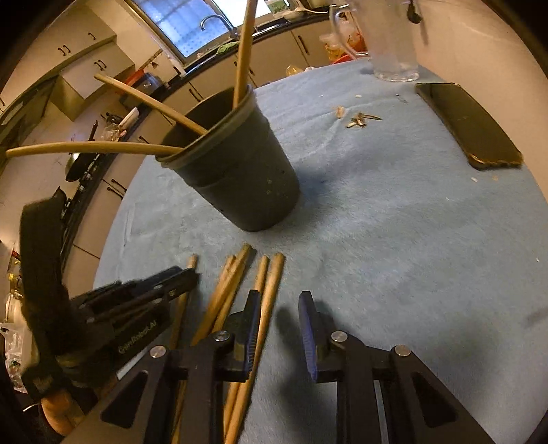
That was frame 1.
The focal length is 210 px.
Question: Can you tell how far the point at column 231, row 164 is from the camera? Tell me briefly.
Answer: Maybe 0.119 m.

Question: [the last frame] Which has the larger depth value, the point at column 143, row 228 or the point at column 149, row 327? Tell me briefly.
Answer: Looks like the point at column 143, row 228.

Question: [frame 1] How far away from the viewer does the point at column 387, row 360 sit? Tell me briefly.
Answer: 0.063 m.

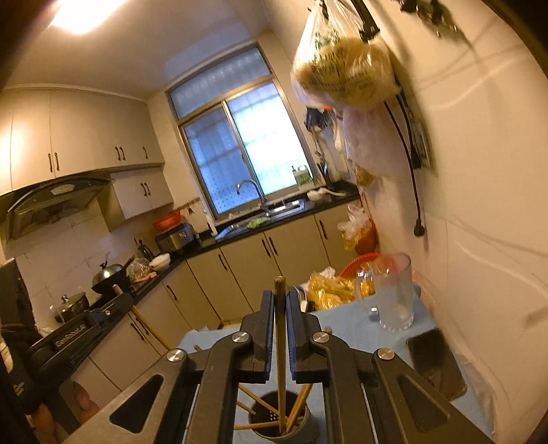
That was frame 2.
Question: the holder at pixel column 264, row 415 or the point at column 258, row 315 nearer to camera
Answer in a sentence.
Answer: The point at column 258, row 315 is nearer the lens.

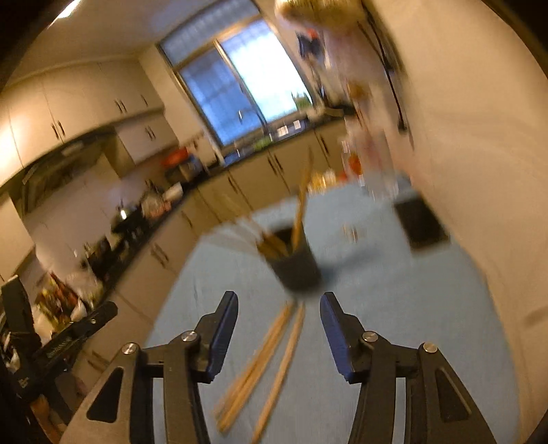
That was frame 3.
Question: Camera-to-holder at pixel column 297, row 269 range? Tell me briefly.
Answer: Roughly 0.328 m from the viewpoint.

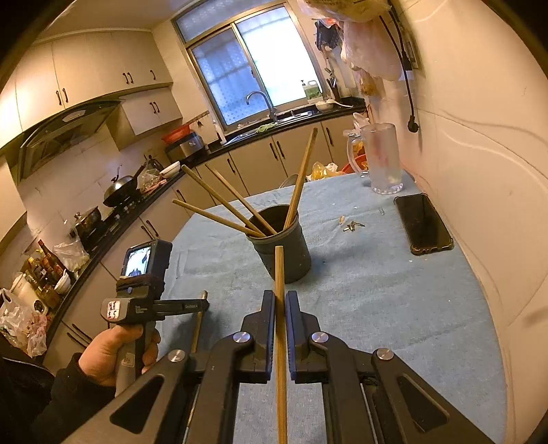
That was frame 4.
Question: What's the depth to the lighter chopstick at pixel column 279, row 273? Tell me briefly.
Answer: 0.136 m.

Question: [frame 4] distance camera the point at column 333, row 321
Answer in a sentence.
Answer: The camera is 0.253 m from the point at column 333, row 321.

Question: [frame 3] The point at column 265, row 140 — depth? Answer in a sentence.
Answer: That's 1.513 m.

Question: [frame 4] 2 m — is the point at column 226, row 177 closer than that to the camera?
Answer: Yes.

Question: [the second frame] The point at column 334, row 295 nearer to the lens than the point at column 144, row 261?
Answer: Yes.

